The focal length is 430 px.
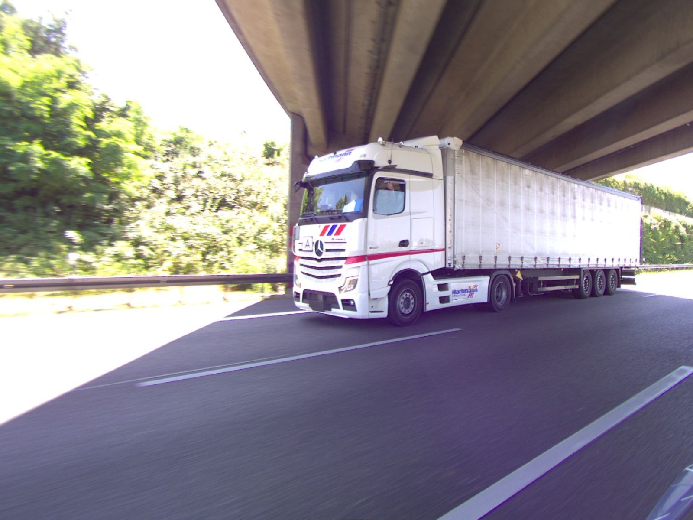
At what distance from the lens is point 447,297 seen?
33.5 ft

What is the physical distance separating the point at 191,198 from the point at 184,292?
23.7 ft

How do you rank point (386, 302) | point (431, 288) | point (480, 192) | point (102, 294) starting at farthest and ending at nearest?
1. point (102, 294)
2. point (480, 192)
3. point (431, 288)
4. point (386, 302)

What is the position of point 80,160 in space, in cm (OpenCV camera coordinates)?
(-1023, -369, 1673)

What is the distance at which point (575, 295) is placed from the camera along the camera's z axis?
1521cm

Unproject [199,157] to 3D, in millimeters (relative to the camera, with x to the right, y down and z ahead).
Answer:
(-7508, -5021, 22099)

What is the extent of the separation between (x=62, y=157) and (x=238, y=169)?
9563mm

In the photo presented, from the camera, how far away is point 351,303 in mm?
8814

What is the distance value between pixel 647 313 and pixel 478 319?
470 centimetres

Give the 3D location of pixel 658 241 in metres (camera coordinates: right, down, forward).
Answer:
(37.19, -2.09, 50.45)

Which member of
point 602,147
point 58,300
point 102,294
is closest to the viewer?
point 58,300

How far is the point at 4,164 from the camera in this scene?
576 inches

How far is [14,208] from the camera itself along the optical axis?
15.3m

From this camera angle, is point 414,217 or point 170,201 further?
point 170,201

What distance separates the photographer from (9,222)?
14.3m

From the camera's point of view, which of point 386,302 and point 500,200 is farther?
point 500,200

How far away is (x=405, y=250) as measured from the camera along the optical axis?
8869 mm

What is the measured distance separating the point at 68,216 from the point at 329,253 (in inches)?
452

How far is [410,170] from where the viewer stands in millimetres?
8906

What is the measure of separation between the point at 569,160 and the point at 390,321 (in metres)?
12.7

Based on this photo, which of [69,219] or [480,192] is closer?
[480,192]

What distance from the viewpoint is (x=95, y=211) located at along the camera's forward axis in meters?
16.6

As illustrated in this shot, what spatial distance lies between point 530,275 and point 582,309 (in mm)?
1965
